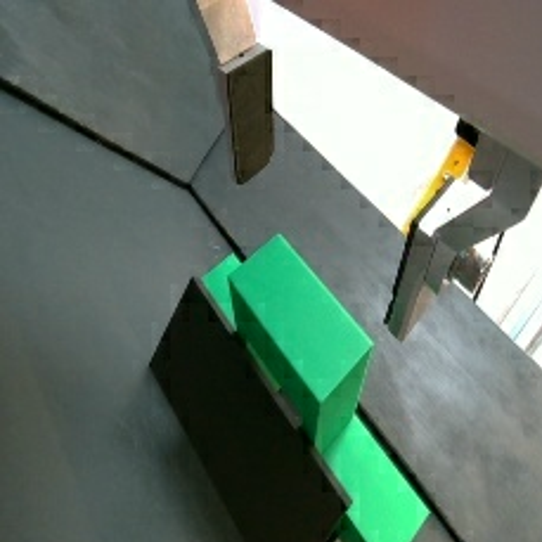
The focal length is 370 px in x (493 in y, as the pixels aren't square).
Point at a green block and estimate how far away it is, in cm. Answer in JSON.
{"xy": [308, 342], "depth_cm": 15.1}
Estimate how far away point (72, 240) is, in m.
0.245
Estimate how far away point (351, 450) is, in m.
0.187
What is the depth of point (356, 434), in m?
0.191
